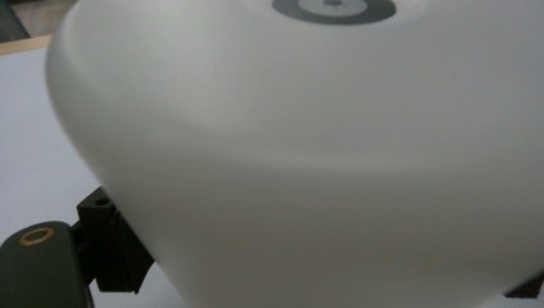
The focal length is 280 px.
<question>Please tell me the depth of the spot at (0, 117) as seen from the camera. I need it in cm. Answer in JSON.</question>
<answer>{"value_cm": 21.6}</answer>
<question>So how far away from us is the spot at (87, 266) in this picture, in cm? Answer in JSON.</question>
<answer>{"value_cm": 5.3}</answer>
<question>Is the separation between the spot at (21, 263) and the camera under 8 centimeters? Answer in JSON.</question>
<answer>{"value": true}</answer>
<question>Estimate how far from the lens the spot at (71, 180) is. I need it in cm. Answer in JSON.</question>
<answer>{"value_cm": 17.3}</answer>
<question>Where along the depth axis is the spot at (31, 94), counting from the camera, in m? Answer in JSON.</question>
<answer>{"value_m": 0.237}</answer>
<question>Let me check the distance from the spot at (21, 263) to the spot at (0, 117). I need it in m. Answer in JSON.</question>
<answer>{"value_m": 0.248}</answer>
